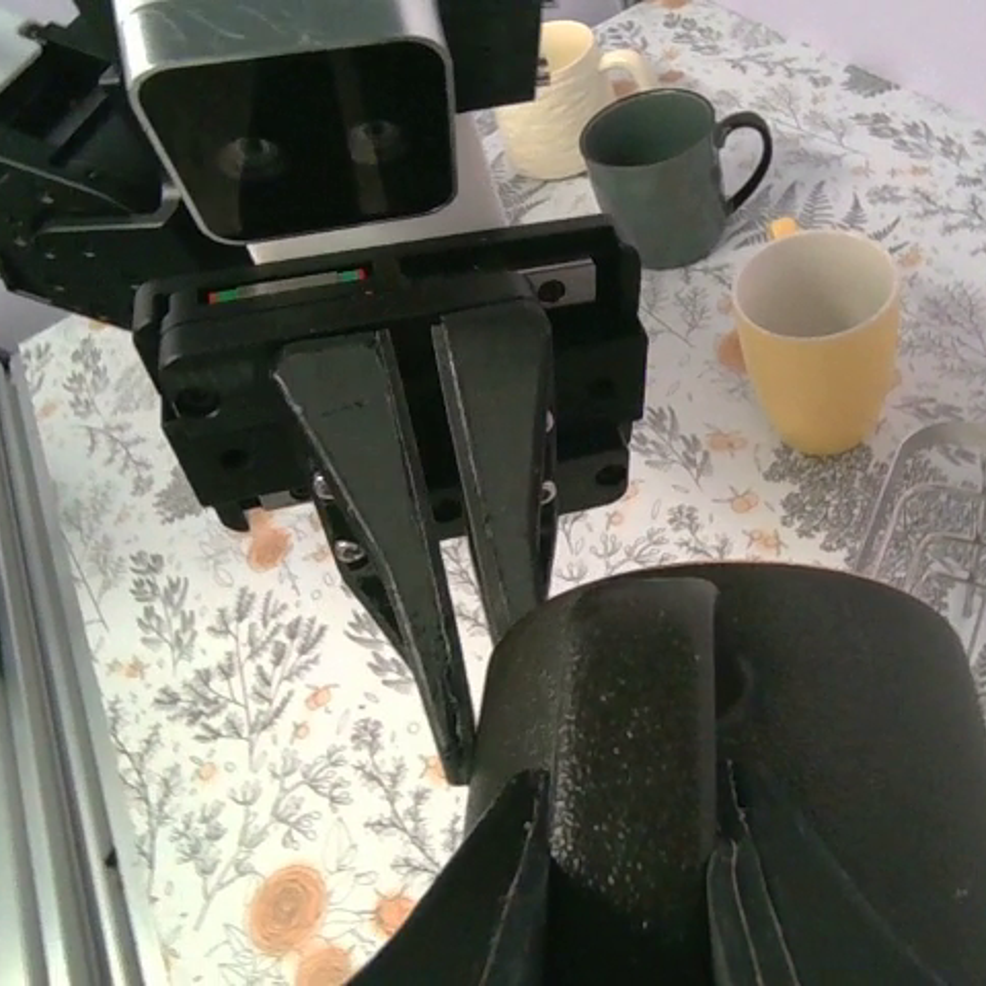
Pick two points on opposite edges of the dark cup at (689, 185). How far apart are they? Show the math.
Real size ~ 11.2 cm
Edge pixels: (657, 89), (710, 248)
Size in pixels = sqrt((710 - 657)**2 + (248 - 89)**2) = 168 px
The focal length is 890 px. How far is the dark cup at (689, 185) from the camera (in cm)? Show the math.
Depth = focal length * real size / size in pixels = 890 * 11.2 / 168 = 59.3 cm
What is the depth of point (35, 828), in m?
0.465
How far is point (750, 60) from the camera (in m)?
0.767
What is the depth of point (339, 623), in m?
0.504
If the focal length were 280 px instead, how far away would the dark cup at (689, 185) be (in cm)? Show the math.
Depth = focal length * real size / size in pixels = 280 * 11.2 / 168 = 18.7 cm
